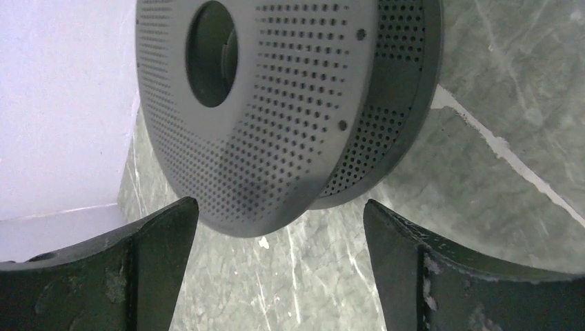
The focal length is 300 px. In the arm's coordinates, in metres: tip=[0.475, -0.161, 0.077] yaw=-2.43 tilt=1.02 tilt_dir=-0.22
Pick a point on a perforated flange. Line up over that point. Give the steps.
Perforated flange: at (248, 148)
Spot straight below the gripper: (279, 202)
Gap right in the picture ≈ -0.010 m
Gap up in the picture ≈ 0.027 m
Picture right, in the arm's axes = (cos(yaw), sin(yaw)) = (cos(-2.43), sin(-2.43)) = (-0.757, -0.653)
Picture up, in the arm's axes = (-sin(yaw), cos(yaw)) = (0.653, -0.757)
Move = gap right · picture right + gap up · picture up = -0.010 · (-0.757, -0.653) + 0.027 · (0.653, -0.757) = (0.025, -0.014) m
New position = tip + move = (0.475, -0.161) + (0.025, -0.014) = (0.500, -0.175) m
Distance to move = √(0.025² + (-0.014)²) = 0.029 m
Lined up already (within 0.02 m)? 0.029 ≥ 0.02, so no
